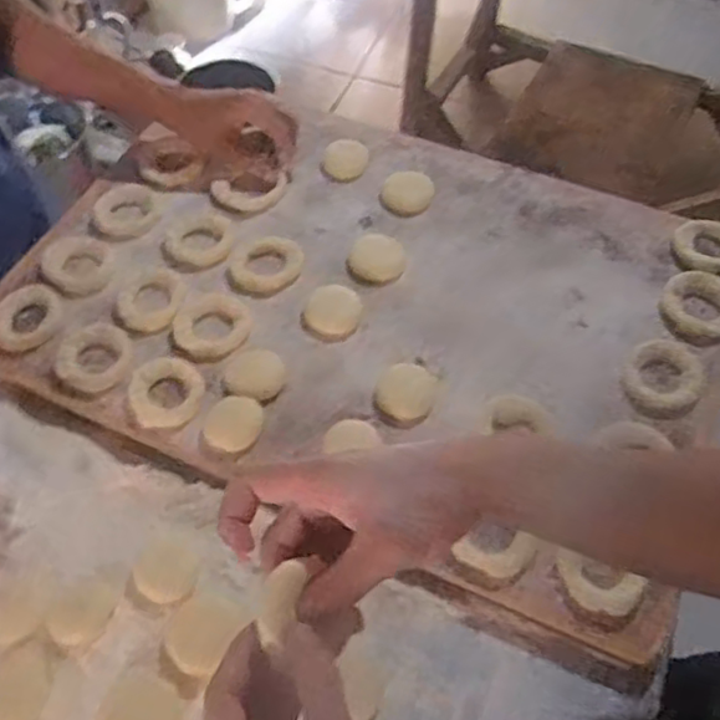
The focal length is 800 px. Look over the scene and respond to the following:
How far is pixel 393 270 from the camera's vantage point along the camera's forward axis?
2.362 feet

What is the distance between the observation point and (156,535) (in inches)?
23.62

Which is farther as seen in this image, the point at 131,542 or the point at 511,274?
the point at 511,274

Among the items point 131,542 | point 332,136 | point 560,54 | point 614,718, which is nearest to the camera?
point 614,718

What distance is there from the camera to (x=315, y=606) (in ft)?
1.267

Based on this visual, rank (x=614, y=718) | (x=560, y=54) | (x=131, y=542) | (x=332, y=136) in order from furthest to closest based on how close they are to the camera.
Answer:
(x=560, y=54) > (x=332, y=136) > (x=131, y=542) > (x=614, y=718)

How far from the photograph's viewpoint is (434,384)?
2.153 feet

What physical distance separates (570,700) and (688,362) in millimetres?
288

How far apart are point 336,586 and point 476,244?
445 mm

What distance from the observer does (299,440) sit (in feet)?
2.069

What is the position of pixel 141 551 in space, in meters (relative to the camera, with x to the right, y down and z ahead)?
(-0.163, 0.143, 0.593)

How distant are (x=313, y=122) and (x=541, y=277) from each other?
0.299 meters

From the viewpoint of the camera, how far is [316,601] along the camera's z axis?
386 mm

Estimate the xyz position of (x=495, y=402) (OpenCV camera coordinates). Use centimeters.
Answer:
(10.9, 3.4, 64.9)

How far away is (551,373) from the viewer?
0.670m

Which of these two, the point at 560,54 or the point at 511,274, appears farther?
the point at 560,54

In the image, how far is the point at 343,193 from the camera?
30.86 inches

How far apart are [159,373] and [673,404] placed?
1.360ft

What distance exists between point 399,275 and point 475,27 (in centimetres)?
187.1

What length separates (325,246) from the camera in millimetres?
735

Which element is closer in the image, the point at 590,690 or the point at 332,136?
the point at 590,690

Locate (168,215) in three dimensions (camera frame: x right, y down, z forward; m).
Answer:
(-0.183, -0.138, 0.756)

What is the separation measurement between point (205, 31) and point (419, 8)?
2.595ft
